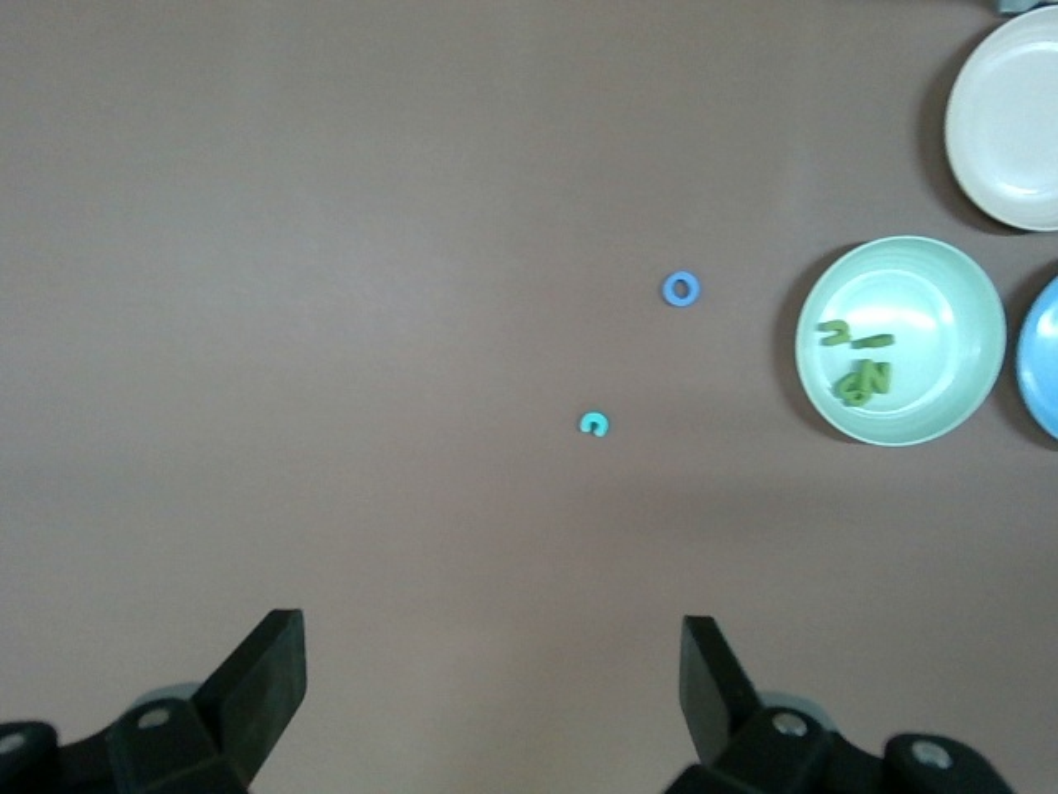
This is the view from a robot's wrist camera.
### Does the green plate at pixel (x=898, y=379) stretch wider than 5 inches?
Yes.

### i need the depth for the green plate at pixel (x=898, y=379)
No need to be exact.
25 inches.

